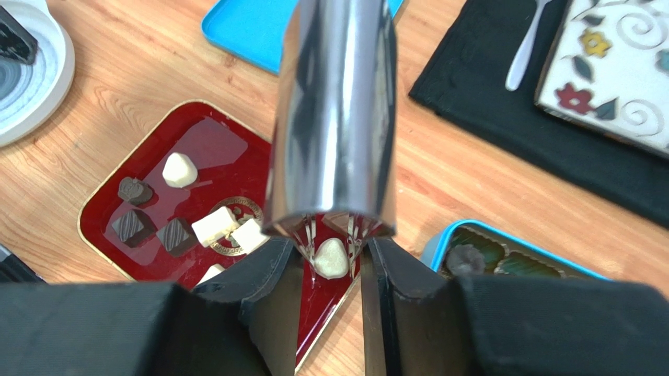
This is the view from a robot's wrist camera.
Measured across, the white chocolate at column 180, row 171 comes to 1.2 inches.
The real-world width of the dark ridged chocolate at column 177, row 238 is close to 1.0 inches.
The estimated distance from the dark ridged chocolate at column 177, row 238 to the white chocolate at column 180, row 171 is 2.4 inches.
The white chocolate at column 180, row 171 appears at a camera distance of 12.2 inches.
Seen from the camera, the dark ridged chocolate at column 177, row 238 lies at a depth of 11.4 inches.
